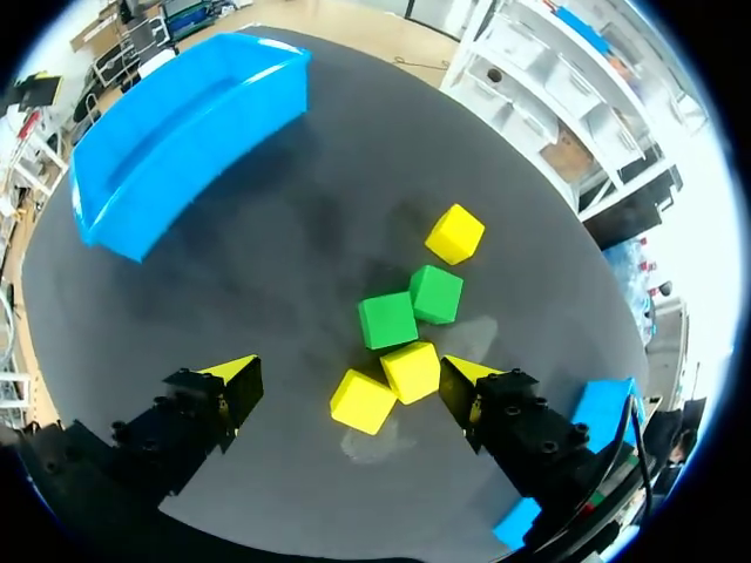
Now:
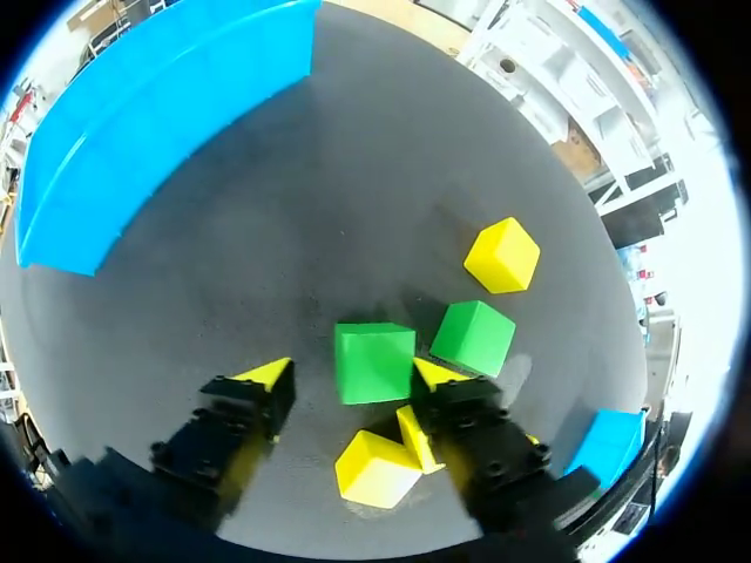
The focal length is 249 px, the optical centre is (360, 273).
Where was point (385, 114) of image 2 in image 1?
[363, 138]
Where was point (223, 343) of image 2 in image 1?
[247, 305]
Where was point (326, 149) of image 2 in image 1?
[320, 168]
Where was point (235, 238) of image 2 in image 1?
[257, 232]
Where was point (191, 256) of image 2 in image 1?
[224, 245]
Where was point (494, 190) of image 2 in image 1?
[452, 188]
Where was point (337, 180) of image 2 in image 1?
[328, 189]
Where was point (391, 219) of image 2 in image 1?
[367, 215]
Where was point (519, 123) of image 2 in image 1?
[482, 132]
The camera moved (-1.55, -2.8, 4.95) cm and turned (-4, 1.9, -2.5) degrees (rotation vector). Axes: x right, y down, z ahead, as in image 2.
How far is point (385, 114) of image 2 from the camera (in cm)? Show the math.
Match in image 1: (363, 138)
Lens distortion: too large to triangulate
Depth ≈ 14.5 cm
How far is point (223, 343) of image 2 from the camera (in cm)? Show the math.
Match in image 1: (247, 305)
Lens distortion: too large to triangulate
Depth ≈ 10.8 cm
